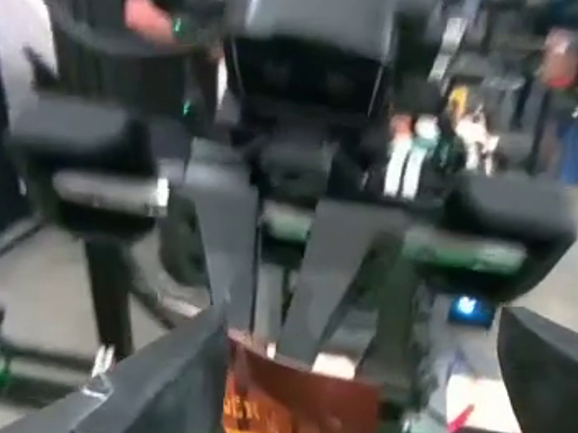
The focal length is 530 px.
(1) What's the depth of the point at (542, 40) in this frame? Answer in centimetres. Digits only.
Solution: 383.2
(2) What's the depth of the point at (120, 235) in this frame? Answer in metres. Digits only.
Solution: 0.206
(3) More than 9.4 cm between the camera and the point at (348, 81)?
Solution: yep
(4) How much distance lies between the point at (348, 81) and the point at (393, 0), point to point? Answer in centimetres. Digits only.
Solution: 2.4
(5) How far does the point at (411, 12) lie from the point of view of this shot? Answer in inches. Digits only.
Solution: 5.7
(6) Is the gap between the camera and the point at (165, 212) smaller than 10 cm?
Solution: nope
